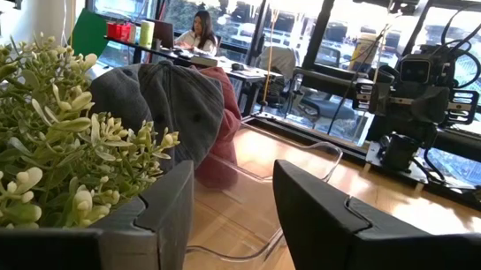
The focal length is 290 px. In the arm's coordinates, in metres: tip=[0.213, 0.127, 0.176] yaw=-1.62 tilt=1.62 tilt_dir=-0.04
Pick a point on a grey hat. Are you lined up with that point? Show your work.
Grey hat: pixel (175, 103)
Where the gripper would land if it went straight down: below the image
Error right in the image ~ -0.036 m
Error up in the image ~ 0.201 m
Image right, in the arm's axes = (cos(yaw), sin(yaw)) = (cos(-1.62), sin(-1.62)) = (-0.049, -0.999)
Image up, in the arm's axes = (-sin(yaw), cos(yaw)) = (0.999, -0.049)
Move = error right * image right + error up * image up = -0.036 * (-0.049, -0.999) + 0.201 * (0.999, -0.049) = (0.203, 0.026) m
Goal = tip + move = (0.213, 0.127) + (0.203, 0.026) = (0.416, 0.153) m
Distance to move = sqrt(0.203**2 + 0.026**2) = 0.205 m
Lined up (within 0.02 m)? 0.205 >= 0.02, so no
